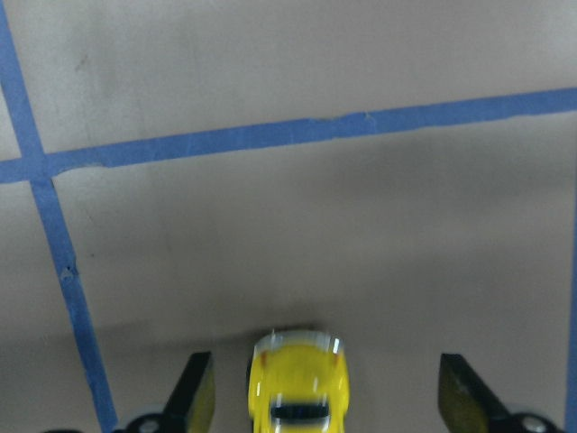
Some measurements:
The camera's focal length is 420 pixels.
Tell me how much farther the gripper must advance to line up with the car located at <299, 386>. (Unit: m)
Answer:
0.017 m
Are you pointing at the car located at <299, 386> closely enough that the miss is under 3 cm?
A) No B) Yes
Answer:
B
